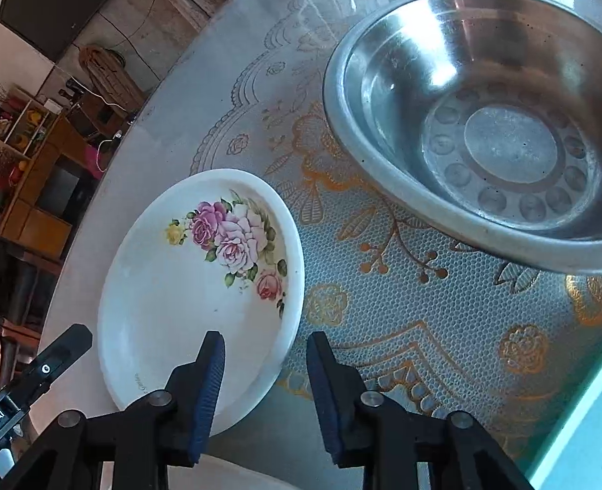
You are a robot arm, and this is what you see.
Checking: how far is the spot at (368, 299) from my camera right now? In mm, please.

Along the camera's viewing axis, the spot at (368, 299) is 135 mm out.

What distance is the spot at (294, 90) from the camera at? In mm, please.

The spot at (294, 90) appears at a camera distance of 223 mm.

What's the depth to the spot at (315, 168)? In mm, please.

The distance between the lens and the spot at (315, 168) is 180 mm.

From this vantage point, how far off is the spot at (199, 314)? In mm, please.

In this image, the depth of the spot at (199, 314) is roughly 164 mm.

